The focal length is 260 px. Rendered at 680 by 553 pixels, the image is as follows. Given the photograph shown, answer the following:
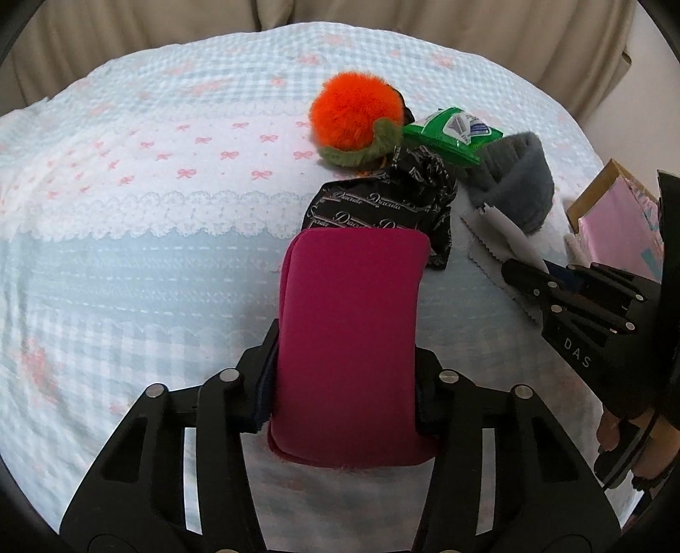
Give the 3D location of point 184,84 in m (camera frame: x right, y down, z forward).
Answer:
(-0.215, -0.246, 0.249)

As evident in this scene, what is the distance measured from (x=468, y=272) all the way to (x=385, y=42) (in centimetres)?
43.5

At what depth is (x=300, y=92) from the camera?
0.252 m

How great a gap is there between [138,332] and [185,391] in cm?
7.4

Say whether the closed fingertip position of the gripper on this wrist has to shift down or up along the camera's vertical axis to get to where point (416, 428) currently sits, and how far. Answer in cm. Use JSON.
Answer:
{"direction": "down", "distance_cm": 1.8}

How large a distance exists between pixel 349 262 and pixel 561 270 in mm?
162

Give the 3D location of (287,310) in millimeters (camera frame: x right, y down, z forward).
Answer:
(-19, 17, 93)

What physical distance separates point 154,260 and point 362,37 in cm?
46.7

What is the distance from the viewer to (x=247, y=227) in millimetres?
158

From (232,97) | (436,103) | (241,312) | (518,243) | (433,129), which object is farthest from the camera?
(436,103)

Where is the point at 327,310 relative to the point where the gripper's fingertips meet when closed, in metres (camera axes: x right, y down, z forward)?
(-0.004, -0.018, -0.039)

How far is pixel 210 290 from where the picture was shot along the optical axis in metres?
0.134

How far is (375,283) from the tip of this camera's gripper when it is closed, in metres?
0.047

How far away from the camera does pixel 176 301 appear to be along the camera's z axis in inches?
4.98

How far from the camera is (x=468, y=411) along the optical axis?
0.197ft

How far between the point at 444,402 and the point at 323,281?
2.38 inches

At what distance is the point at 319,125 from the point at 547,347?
0.246m

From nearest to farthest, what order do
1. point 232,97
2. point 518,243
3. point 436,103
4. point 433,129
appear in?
1. point 518,243
2. point 433,129
3. point 232,97
4. point 436,103

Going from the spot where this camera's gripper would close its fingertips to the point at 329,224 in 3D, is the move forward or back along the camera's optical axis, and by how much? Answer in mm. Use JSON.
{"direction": "forward", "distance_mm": 23}

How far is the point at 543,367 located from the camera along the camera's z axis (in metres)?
0.139

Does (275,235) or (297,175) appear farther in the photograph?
(297,175)

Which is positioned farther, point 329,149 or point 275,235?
point 329,149

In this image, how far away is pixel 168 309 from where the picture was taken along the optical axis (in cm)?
12.3

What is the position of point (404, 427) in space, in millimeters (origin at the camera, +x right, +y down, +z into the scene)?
(21, 53, 70)

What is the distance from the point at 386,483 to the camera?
0.096 m

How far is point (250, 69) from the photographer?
27.5 cm

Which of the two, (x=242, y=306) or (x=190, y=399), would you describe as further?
(x=242, y=306)
